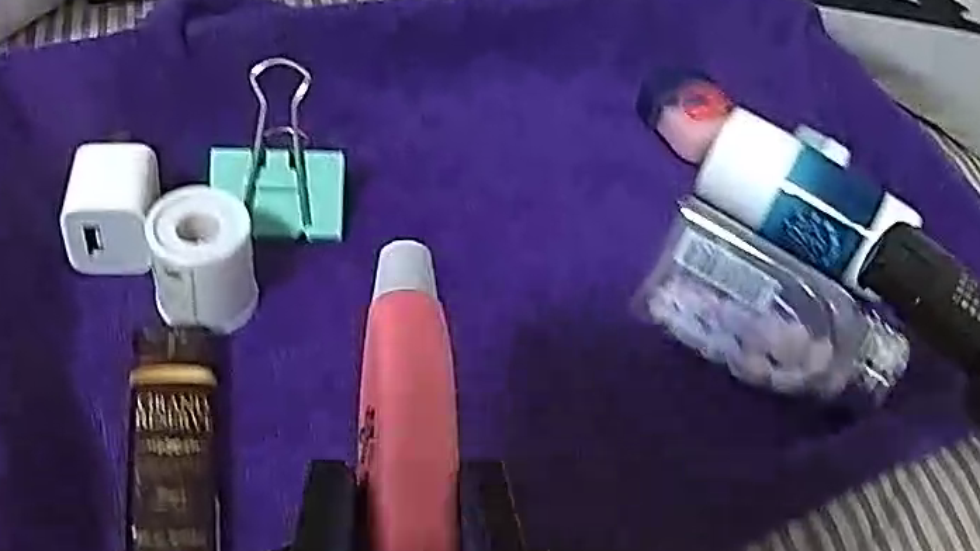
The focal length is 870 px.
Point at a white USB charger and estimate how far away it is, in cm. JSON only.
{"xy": [103, 205], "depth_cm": 23.2}
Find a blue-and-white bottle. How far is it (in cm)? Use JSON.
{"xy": [795, 190], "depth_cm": 26.1}
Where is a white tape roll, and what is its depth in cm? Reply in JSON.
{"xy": [205, 255], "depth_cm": 21.9}
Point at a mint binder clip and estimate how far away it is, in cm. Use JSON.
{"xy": [281, 167], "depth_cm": 26.0}
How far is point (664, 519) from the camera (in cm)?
21.1
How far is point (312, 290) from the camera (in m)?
0.25
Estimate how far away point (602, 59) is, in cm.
33.1
